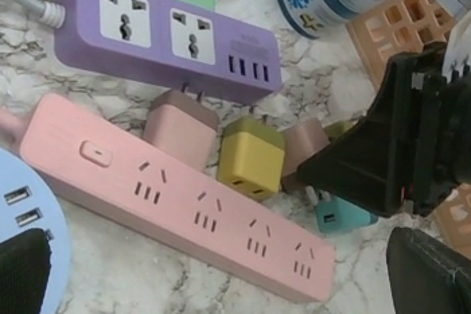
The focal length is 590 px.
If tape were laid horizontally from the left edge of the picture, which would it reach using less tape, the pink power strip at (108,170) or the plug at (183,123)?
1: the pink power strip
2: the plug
1
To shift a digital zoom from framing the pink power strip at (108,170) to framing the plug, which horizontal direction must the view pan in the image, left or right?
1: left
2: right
2
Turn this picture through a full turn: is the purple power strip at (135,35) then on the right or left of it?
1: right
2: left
2
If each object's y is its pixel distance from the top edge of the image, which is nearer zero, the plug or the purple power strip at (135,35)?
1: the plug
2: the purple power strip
2
